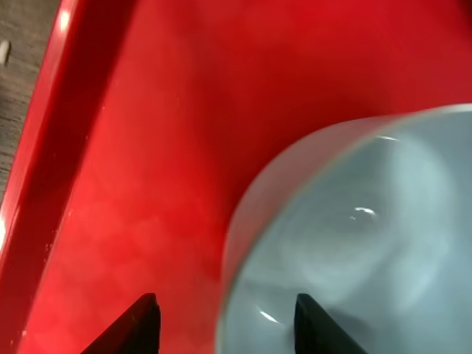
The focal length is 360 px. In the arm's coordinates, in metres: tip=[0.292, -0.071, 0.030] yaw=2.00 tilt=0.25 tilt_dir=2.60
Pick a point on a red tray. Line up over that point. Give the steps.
Red tray: at (247, 63)
Where the gripper would land: (205, 243)
Error right in the image ≈ 0.013 m
Error up in the image ≈ 0.063 m
Image right, in the arm's axes = (cos(yaw), sin(yaw)) = (cos(2.00), sin(2.00)) = (-0.416, 0.909)
Image up, in the arm's axes = (-sin(yaw), cos(yaw)) = (-0.909, -0.416)
Move = error right × image right + error up × image up = 0.013 × (-0.416, 0.909) + 0.063 × (-0.909, -0.416) = (-0.063, -0.014) m
New position = tip + move = (0.292, -0.071) + (-0.063, -0.014) = (0.229, -0.085) m
Distance to move = √((-0.063)² + (-0.014)²) = 0.065 m
Lined up before the move (within 0.02 m)? 0.065 ≥ 0.02, so no
